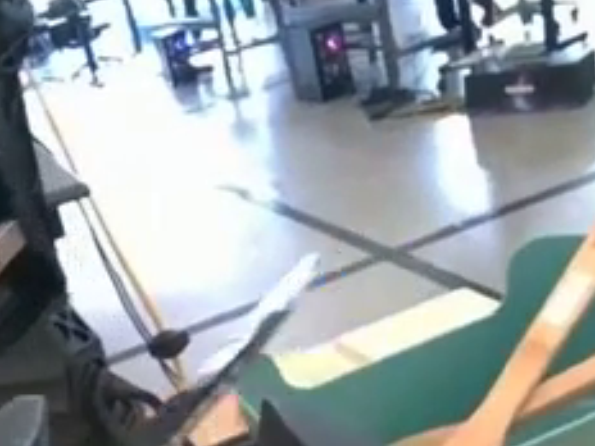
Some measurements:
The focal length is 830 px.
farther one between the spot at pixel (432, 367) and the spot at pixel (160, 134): The spot at pixel (160, 134).
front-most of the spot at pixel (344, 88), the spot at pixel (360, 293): The spot at pixel (360, 293).
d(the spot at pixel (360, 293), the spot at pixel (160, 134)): 8.8 feet.
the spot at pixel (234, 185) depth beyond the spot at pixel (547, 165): 2.1 feet.
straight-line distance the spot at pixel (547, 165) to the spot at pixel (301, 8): 7.4 feet.
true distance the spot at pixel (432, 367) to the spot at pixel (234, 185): 12.2 feet.
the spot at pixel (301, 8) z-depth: 17.6 feet.
